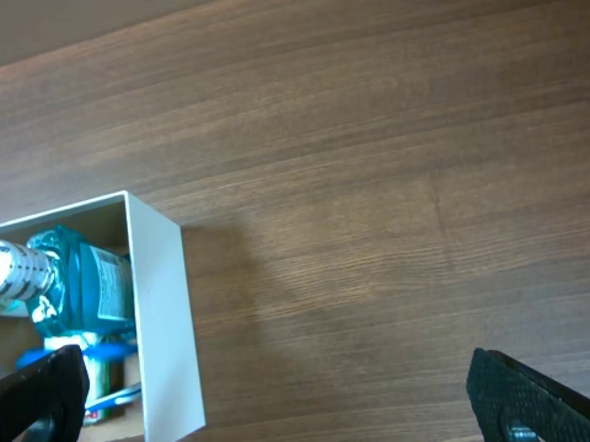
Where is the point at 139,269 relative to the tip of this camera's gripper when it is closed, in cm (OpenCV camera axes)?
(-11.1, 0.1, 19.3)

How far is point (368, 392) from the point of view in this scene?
1.092 ft

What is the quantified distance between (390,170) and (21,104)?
449 mm

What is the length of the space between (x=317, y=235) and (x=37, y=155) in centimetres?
34.1

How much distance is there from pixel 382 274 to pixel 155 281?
194 mm

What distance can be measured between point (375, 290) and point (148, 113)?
31.4 centimetres

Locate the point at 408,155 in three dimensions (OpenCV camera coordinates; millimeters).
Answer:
(110, -64, 389)

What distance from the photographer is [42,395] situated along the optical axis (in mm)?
75

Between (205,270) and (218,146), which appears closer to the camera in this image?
(205,270)

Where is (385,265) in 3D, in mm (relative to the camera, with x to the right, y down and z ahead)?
(81, 40, 361)

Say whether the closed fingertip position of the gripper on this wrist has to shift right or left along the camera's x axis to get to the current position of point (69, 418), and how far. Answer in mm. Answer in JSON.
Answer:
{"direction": "left", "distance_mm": 47}

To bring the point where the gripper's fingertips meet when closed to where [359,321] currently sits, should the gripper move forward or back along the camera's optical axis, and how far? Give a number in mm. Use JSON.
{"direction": "forward", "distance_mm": 255}

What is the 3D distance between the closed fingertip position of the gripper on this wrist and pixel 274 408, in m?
0.275

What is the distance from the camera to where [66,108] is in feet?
1.534

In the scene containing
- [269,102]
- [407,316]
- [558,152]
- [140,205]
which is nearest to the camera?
[140,205]

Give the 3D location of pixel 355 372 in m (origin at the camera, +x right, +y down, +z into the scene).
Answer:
(0.052, 0.129, 0.339)

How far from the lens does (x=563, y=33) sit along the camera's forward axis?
40.4cm

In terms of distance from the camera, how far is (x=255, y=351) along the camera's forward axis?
355 mm

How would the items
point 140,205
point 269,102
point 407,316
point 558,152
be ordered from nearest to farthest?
1. point 140,205
2. point 407,316
3. point 558,152
4. point 269,102

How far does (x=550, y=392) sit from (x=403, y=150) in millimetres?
341

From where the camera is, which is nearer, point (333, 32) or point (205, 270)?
point (205, 270)

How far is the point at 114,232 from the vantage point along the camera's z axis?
1.218 ft

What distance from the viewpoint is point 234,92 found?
439 mm

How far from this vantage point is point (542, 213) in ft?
1.165

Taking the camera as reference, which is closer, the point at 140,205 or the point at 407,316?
the point at 140,205

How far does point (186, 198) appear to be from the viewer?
409 mm

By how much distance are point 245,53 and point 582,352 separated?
1.421 feet
